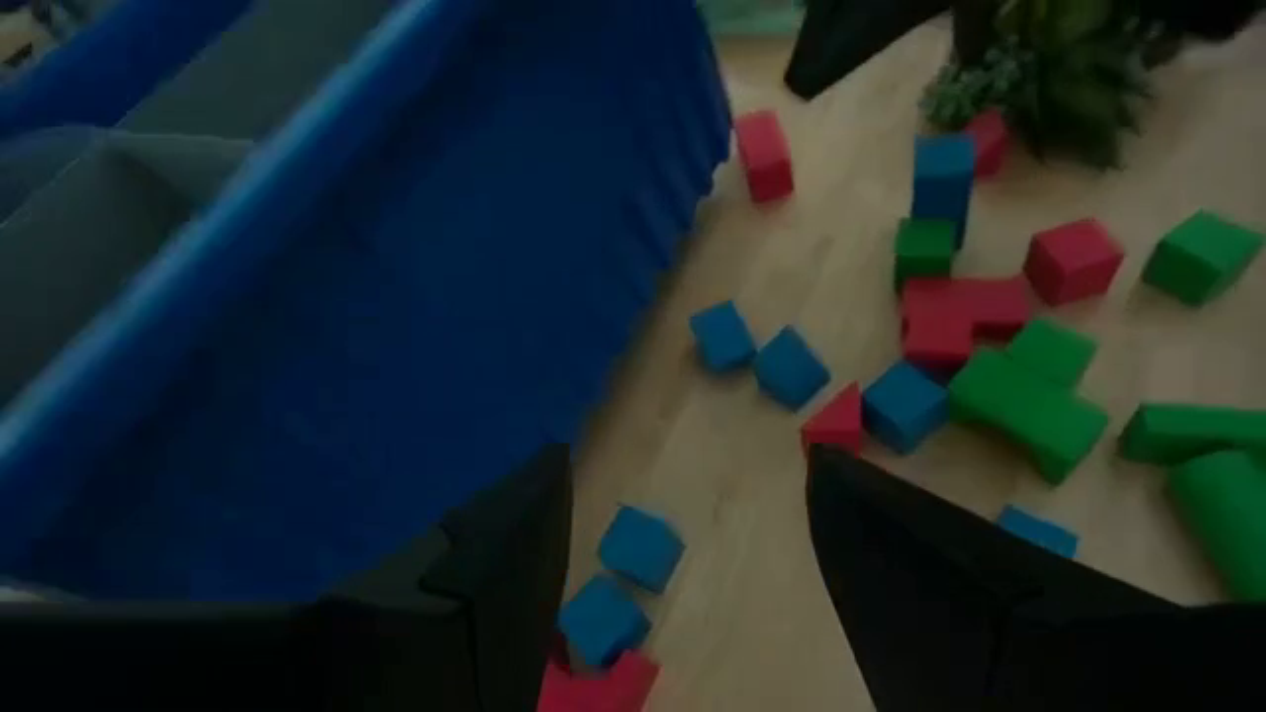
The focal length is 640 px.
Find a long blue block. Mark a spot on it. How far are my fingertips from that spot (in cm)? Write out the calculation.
Where the fingertips would meet: at (697, 474), depth ≈ 11.0 cm
Long blue block: at (903, 398), depth ≈ 30.6 cm
Forward = object depth - fingertip depth = 30.6 - 11.0 = 19.6 cm
Right of the fingertips ≈ 11.7 cm
Down from the fingertips ≈ -0.2 cm
Total distance = √(forward² + right² + down²) = √(19.6² + 11.7² + (-0.2)²) = 22.8 cm
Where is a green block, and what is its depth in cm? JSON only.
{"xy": [1207, 250], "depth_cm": 30.3}
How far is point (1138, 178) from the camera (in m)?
0.366
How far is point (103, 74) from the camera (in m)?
0.418
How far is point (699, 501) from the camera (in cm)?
33.8
